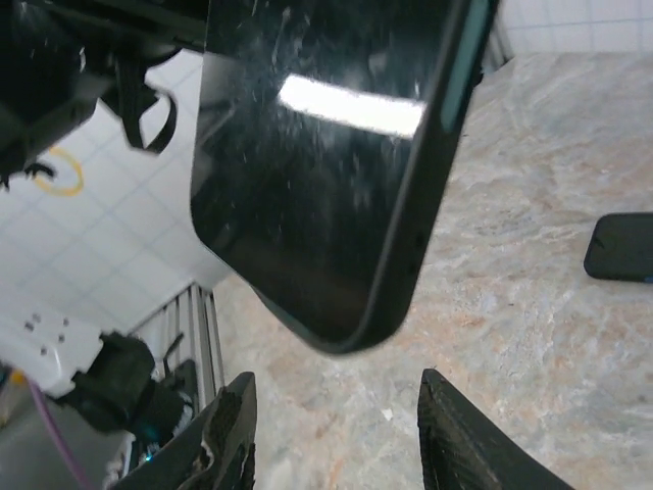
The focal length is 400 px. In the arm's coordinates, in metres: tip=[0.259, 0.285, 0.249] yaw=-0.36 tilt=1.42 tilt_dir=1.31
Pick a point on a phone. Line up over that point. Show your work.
Phone: at (619, 250)
Where the gripper would land: (339, 391)
Gap right in the image ~ 0.142 m
Gap up in the image ~ 0.215 m
Image right, in the arm's axes = (cos(yaw), sin(yaw)) = (cos(-0.36), sin(-0.36)) = (0.936, -0.352)
Image up, in the arm's axes = (-sin(yaw), cos(yaw)) = (0.352, 0.936)
Move = gap right * image right + gap up * image up = 0.142 * (0.936, -0.352) + 0.215 * (0.352, 0.936) = (0.209, 0.151) m
Goal = tip + move = (0.259, 0.285) + (0.209, 0.151) = (0.468, 0.436) m
Distance to move = sqrt(0.209**2 + 0.151**2) = 0.258 m
Lined up before the move (within 0.02 m)? 0.258 >= 0.02, so no
